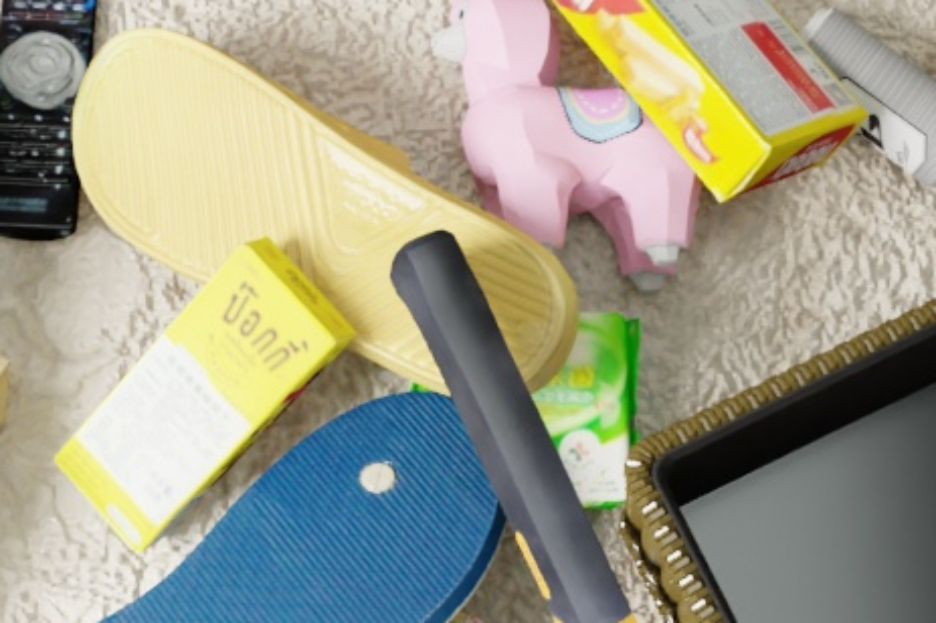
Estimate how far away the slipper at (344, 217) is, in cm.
86.1
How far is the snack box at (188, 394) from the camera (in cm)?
83.2
